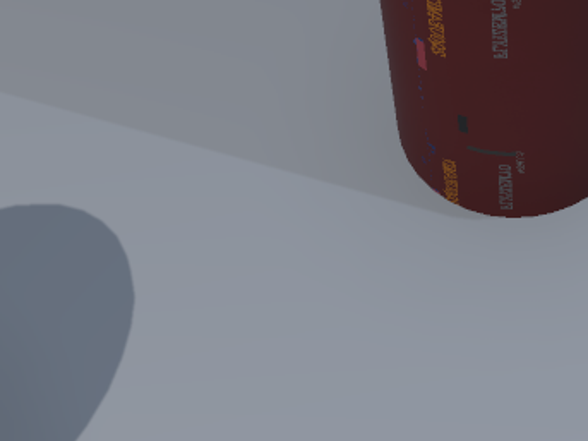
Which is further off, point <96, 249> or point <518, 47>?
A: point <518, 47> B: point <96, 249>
B
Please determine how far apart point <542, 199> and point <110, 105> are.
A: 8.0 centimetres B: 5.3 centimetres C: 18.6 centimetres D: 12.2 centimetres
D
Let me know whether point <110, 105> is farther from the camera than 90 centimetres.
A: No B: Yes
A
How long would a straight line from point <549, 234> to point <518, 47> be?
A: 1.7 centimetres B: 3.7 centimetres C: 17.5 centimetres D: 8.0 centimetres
D
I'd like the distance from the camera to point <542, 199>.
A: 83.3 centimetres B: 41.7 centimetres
B
